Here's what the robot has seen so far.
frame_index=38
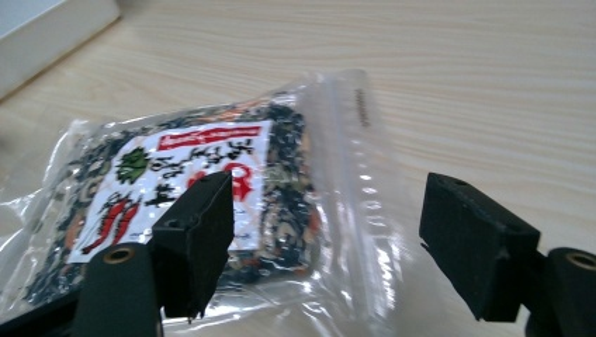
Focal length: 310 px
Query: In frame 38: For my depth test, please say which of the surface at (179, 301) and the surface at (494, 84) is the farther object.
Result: The surface at (494, 84).
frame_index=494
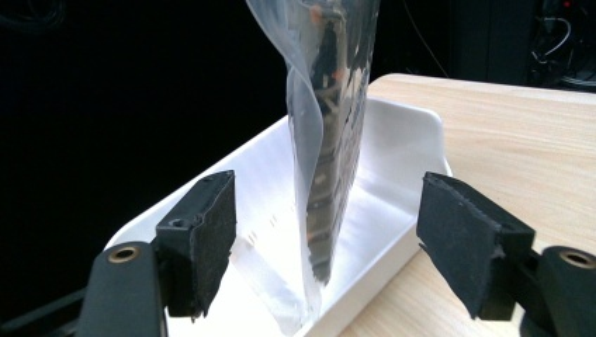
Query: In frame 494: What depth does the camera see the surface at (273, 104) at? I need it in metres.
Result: 0.987 metres.
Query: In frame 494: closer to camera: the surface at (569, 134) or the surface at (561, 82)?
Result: The surface at (569, 134).
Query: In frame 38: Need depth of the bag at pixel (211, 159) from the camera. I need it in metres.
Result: 0.201 metres.
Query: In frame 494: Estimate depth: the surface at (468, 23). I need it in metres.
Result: 1.112 metres.
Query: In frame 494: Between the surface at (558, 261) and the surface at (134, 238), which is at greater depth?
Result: The surface at (134, 238).
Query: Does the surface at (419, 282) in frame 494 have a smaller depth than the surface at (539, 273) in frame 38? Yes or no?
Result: No.
